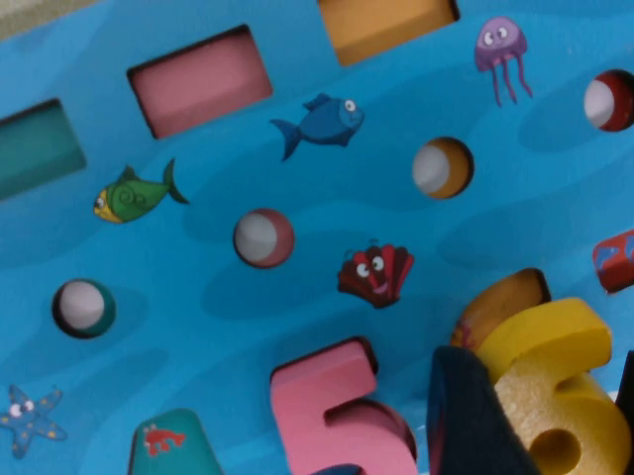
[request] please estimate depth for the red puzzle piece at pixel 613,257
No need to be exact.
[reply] 13cm
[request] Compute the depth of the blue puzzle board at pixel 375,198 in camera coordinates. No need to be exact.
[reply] 12cm
